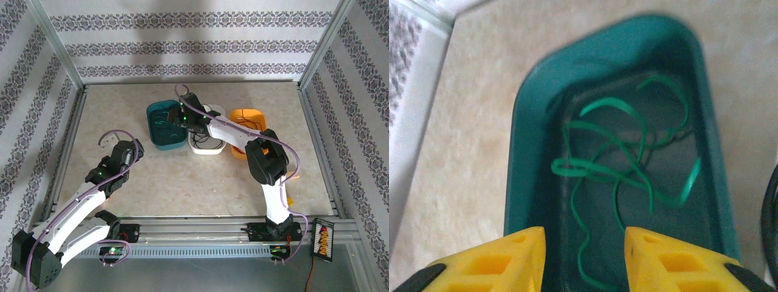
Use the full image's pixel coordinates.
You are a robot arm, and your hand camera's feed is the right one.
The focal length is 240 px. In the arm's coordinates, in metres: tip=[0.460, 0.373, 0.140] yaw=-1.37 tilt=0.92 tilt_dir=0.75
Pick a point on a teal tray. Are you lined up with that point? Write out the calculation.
Teal tray: pixel (519, 152)
Going straight down, the gripper lands at: (669, 230)
Error right in the image: about -0.112 m
Error up in the image: about 0.068 m
Image right, in the arm's axes = (cos(yaw), sin(yaw)) = (cos(-1.37), sin(-1.37)) = (0.199, -0.980)
Image up, in the arm's axes = (-sin(yaw), cos(yaw)) = (0.980, 0.199)
Move = error right * image right + error up * image up = -0.112 * (0.199, -0.980) + 0.068 * (0.980, 0.199) = (0.044, 0.123) m
New position = tip + move = (0.460, 0.373) + (0.044, 0.123) = (0.504, 0.496) m
Distance to move = sqrt(0.044^2 + 0.123^2) = 0.131 m
Lined up (within 0.02 m)? 0.131 >= 0.02, so no
